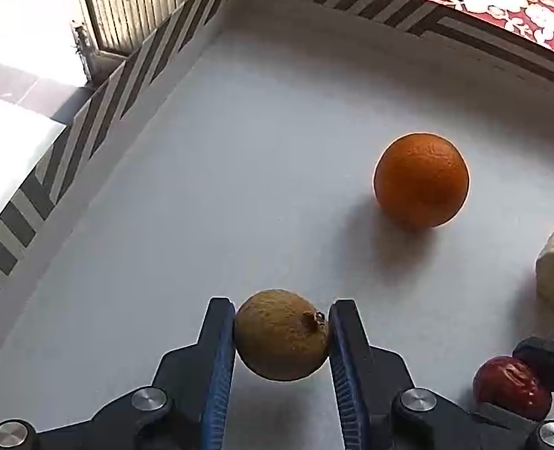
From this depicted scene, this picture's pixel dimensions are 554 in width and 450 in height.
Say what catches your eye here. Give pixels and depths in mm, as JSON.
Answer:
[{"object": "white tray", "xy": [286, 182], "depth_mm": 169}, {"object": "brown round fruit", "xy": [282, 334], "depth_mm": 108}]

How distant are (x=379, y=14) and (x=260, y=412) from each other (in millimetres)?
174

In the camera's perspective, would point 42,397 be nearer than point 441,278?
Yes

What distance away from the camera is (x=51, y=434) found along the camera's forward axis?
7.2 cm

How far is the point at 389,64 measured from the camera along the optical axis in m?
0.201

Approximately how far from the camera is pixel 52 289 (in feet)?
0.467

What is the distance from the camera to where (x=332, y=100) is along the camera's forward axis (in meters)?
0.189

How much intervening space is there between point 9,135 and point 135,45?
45.9 centimetres

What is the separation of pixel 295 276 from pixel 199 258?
33mm

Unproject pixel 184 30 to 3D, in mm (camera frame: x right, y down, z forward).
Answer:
(-39, -80, 175)

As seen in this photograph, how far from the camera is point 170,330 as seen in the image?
5.50 inches

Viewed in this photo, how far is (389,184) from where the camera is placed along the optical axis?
5.75 inches

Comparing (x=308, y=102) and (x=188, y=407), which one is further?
(x=308, y=102)

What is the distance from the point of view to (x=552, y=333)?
14.3 centimetres

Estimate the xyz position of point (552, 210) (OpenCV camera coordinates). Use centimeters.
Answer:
(11.6, -0.5, 16.8)

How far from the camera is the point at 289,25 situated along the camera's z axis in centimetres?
20.9

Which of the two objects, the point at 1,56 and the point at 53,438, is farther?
the point at 1,56

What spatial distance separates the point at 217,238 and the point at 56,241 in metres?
0.056
